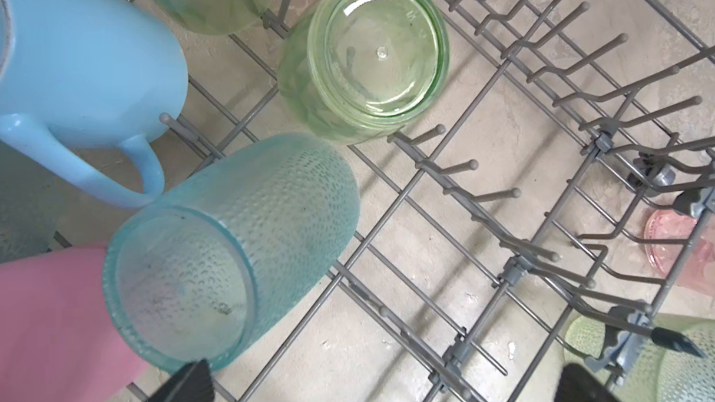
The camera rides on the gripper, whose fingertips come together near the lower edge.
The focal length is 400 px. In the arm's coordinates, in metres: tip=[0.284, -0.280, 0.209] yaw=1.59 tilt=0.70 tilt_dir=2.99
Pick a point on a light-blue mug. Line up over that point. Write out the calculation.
Light-blue mug: pixel (21, 35)
Where the gripper would land: (339, 302)
Offset right in the picture ≈ -0.125 m
Offset up in the picture ≈ 0.105 m
Picture right, in the arm's axes = (cos(yaw), sin(yaw)) = (cos(1.59), sin(1.59)) = (-0.019, 1.000)
Picture up, in the arm's axes = (-sin(yaw), cos(yaw)) = (-1.000, -0.019)
Move = offset right × picture right + offset up × picture up = -0.125 × (-0.019, 1.000) + 0.105 × (-1.000, -0.019) = (-0.103, -0.127) m
Goal = tip + move = (0.284, -0.280) + (-0.103, -0.127) = (0.181, -0.407) m
Length of the move = √((-0.103)² + (-0.127)²) = 0.164 m
Lined up before moving (within 0.02 m)? 0.164 ≥ 0.02, so no
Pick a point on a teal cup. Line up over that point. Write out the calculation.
Teal cup: pixel (236, 246)
Where the gripper would land: (339, 302)
Offset right in the picture ≈ -0.041 m
Offset up in the picture ≈ 0.033 m
Picture right, in the arm's axes = (cos(yaw), sin(yaw)) = (cos(1.59), sin(1.59)) = (-0.019, 1.000)
Picture up, in the arm's axes = (-sin(yaw), cos(yaw)) = (-1.000, -0.019)
Move = offset right × picture right + offset up × picture up = -0.041 × (-0.019, 1.000) + 0.033 × (-1.000, -0.019) = (-0.032, -0.042) m
Goal = tip + move = (0.284, -0.280) + (-0.032, -0.042) = (0.252, -0.322) m
Length of the move = √((-0.032)² + (-0.042)²) = 0.053 m
Lined up before moving (within 0.02 m)? 0.053 ≥ 0.02, so no
